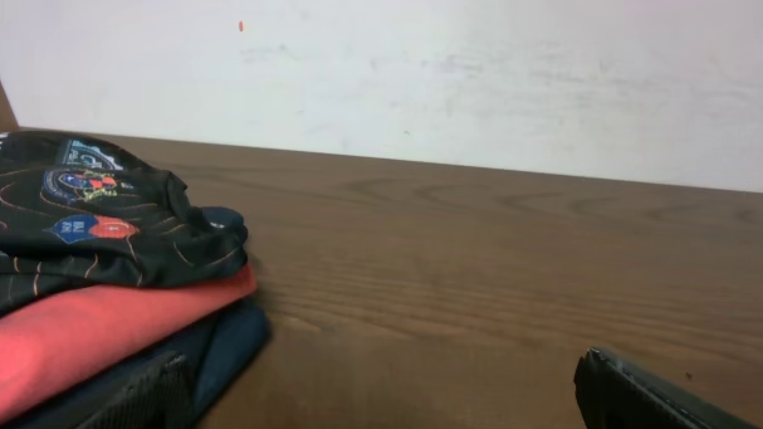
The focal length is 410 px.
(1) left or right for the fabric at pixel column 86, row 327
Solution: To reach the fabric at pixel column 86, row 327, the hand has to go left.
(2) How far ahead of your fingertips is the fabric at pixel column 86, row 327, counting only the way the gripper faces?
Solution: The fabric at pixel column 86, row 327 lies ahead of the gripper tips, along the gripper axis, by 76 mm.
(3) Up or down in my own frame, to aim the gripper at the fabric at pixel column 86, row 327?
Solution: For pointing at the fabric at pixel column 86, row 327, the required vertical shift in the end effector's frame is down.
